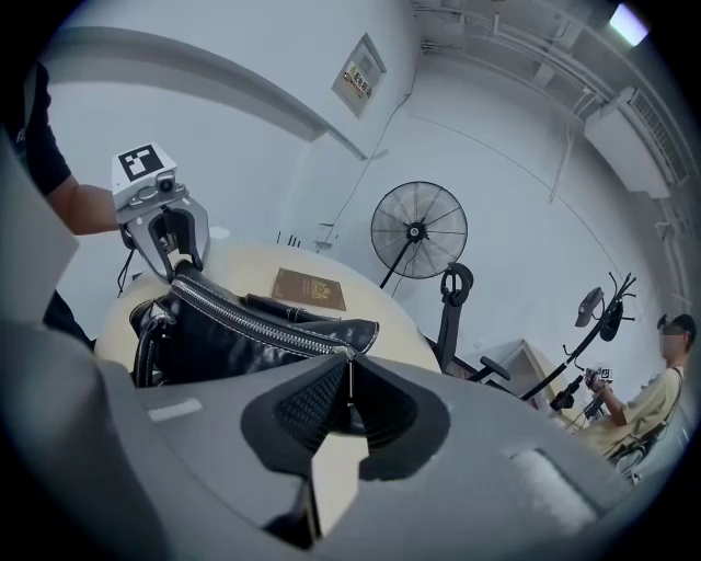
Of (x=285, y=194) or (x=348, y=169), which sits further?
(x=348, y=169)

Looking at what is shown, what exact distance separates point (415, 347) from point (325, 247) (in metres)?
1.557

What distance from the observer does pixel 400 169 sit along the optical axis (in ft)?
4.650

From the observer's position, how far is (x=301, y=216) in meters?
1.384

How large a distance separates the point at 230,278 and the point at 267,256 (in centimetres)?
20.7

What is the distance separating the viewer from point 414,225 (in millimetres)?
1265

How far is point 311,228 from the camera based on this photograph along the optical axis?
5.113ft

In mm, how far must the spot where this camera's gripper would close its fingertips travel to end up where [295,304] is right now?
362

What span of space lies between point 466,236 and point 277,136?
1.462 metres

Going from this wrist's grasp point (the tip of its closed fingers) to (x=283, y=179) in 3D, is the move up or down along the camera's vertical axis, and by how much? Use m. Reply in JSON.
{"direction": "up", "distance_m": 0.755}

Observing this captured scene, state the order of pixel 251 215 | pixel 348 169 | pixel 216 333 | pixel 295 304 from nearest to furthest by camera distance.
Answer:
pixel 216 333
pixel 295 304
pixel 251 215
pixel 348 169

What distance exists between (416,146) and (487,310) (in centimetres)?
178.3

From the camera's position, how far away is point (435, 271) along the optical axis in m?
1.269

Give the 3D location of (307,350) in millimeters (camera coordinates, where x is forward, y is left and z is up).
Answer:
(112, 32, -55)

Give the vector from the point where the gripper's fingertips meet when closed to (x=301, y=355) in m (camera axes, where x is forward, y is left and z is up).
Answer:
(0.004, 0.029, -0.006)

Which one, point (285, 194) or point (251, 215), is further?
point (285, 194)

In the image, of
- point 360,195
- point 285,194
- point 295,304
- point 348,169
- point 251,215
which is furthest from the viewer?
point 360,195

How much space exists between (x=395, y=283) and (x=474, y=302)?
85.0 centimetres

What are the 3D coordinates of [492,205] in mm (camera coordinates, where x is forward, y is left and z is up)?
(1159, -1280, 627)

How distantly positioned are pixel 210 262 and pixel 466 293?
80.2cm

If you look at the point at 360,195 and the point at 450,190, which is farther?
the point at 360,195

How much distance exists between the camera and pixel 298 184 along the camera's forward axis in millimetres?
1182

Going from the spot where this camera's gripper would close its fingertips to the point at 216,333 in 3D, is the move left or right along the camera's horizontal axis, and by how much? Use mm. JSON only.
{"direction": "left", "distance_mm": 102}

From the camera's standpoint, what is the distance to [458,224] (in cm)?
107.6

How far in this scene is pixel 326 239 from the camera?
6.016ft

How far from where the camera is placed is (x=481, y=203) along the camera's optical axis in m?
1.202

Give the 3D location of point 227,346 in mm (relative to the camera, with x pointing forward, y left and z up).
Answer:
(108, 98, -57)
